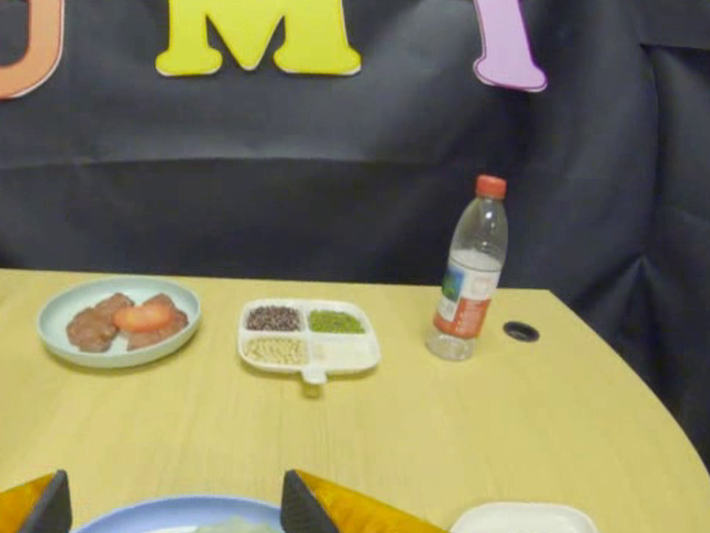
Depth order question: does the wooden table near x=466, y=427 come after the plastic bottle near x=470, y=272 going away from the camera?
No.
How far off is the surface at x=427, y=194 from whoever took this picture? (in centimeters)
About 82.9 centimeters.
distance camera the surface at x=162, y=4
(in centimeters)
About 60.6 centimeters.
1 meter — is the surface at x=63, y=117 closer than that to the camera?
Yes.
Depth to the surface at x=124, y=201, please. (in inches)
About 27.5 inches.
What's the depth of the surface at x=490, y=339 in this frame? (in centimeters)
About 58.7 centimeters.
